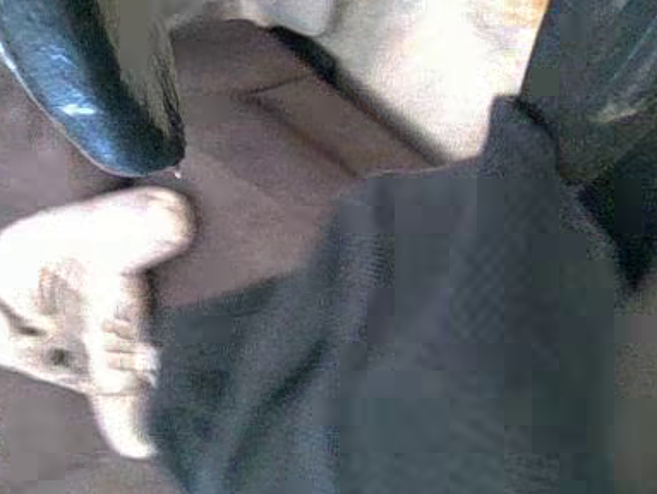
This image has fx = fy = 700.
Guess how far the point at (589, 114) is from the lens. 7.9 centimetres
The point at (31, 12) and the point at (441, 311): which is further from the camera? The point at (441, 311)
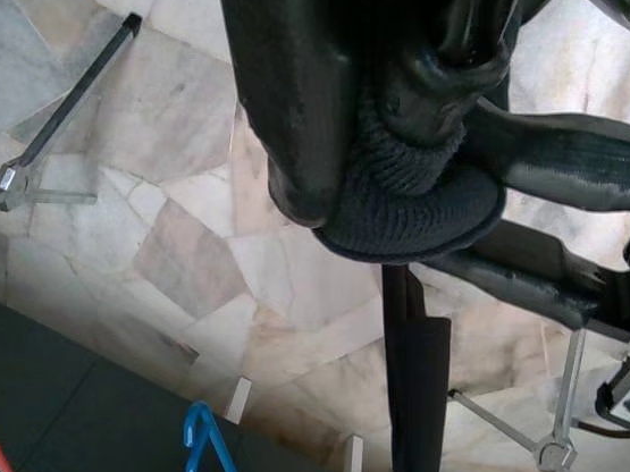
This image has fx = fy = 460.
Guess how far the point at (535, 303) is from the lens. 12.7 centimetres
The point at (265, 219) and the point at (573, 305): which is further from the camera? The point at (265, 219)
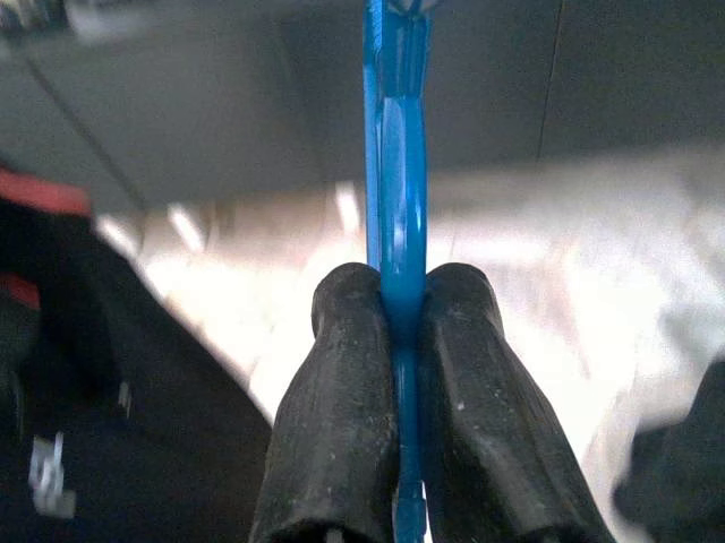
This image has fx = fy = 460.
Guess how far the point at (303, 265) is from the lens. 96.2 centimetres
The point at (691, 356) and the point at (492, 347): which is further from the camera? The point at (691, 356)
